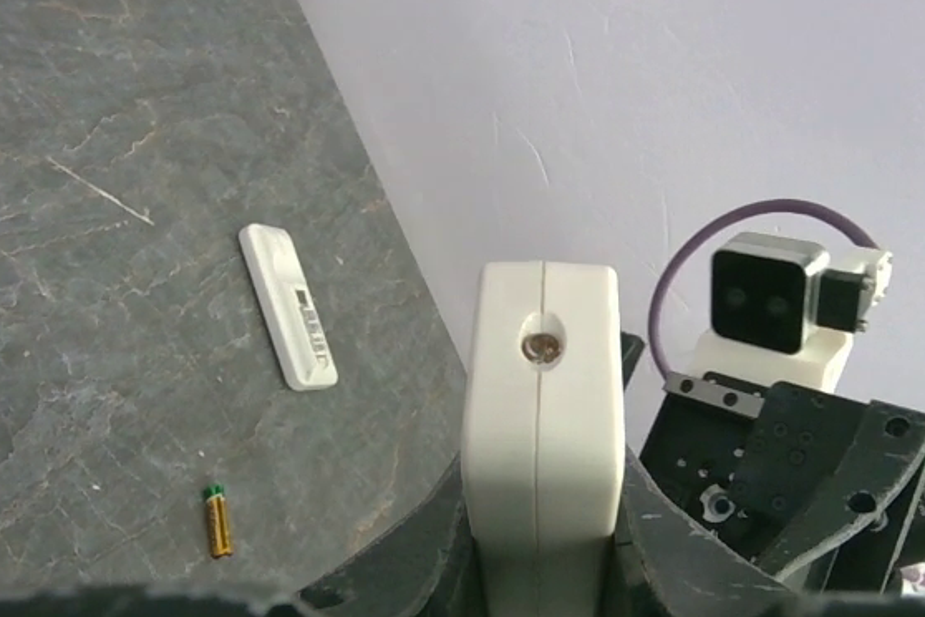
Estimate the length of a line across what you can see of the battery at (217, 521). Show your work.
Physical size ~ 4.3 cm
Edge pixels: (213, 485), (221, 555)
Size in the image = sqrt((221 - 213)**2 + (555 - 485)**2) = 70 px
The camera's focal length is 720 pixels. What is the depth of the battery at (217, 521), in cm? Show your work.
Depth = focal length * physical size / size in the image = 720 * 4.3 / 70 = 44.2 cm
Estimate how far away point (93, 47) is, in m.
0.476
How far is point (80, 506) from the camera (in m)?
0.356
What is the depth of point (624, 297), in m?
0.785
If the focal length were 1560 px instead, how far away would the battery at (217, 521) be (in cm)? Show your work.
Depth = focal length * physical size / size in the image = 1560 * 4.3 / 70 = 95.8 cm
